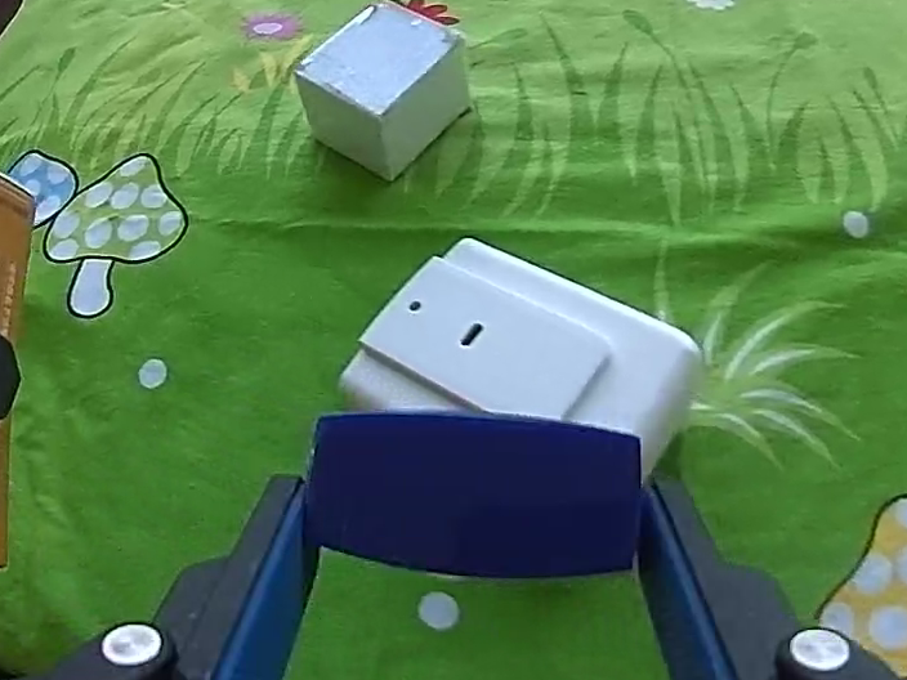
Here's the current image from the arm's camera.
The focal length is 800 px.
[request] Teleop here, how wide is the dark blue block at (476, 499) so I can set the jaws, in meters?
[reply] approx. 0.023 meters
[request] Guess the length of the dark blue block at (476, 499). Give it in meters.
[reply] approx. 0.048 meters
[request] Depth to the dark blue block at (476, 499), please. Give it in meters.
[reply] approx. 0.106 meters
